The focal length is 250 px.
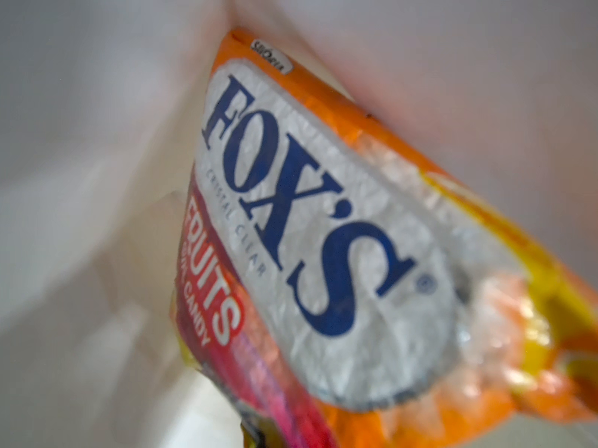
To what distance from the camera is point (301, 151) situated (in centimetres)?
7.1

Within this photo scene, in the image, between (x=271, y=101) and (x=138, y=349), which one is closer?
(x=271, y=101)

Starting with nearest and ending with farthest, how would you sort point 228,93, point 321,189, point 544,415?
point 544,415
point 321,189
point 228,93

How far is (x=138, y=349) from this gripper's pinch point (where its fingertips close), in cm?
13.7

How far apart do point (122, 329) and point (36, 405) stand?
5.1 centimetres

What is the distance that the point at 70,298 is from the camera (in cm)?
15.9

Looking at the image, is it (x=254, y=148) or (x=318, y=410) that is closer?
(x=318, y=410)

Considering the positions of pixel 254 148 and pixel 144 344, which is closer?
pixel 254 148

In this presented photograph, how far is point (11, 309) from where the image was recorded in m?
0.142

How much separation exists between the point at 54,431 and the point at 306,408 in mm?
169

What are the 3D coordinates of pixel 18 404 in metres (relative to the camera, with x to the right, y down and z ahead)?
(-0.150, 0.090, 0.127)

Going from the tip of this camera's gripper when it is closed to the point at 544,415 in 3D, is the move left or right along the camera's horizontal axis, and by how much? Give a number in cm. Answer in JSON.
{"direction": "right", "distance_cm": 4.1}

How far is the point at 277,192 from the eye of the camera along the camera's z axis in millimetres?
73

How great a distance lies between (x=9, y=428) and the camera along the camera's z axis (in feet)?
0.398

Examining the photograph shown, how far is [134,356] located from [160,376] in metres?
0.022

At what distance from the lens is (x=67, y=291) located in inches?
6.32

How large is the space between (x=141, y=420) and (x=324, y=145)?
0.193 metres

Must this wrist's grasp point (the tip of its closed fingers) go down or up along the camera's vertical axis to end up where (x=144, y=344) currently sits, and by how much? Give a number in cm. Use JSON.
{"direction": "down", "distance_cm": 2.1}

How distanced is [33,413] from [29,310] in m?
0.054

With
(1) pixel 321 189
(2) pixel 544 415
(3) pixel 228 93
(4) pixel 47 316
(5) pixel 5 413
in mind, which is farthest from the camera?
(4) pixel 47 316

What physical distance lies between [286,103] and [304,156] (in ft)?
0.055

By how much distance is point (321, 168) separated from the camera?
0.068 meters

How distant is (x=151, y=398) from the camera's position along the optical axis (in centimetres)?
16.0

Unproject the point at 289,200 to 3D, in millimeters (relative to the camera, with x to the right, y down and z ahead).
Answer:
(-3, -6, 71)

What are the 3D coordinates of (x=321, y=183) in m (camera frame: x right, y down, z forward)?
(0.006, -0.009, 0.067)

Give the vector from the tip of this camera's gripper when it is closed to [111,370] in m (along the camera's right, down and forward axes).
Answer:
(-0.120, 0.030, 0.065)

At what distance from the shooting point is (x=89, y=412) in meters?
0.140
